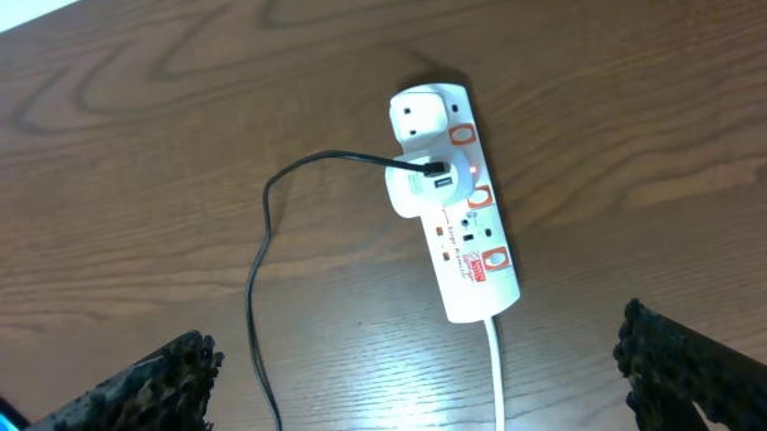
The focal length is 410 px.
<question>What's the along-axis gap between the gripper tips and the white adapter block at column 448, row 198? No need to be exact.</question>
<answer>The approach-axis offset between the TCP and the white adapter block at column 448, row 198 is 22 centimetres.</answer>
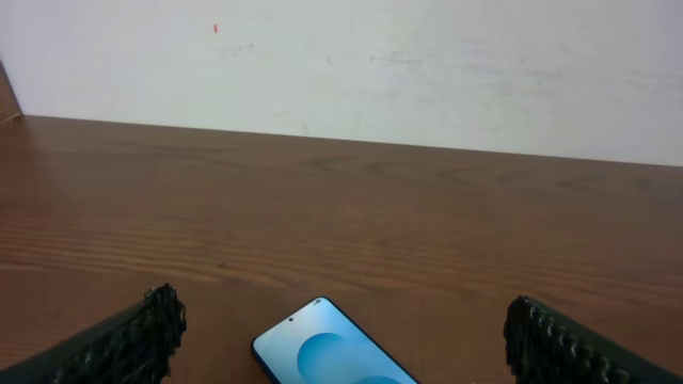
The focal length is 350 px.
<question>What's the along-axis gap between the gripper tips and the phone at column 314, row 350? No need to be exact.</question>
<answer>The approach-axis offset between the TCP and the phone at column 314, row 350 is 11 centimetres.</answer>
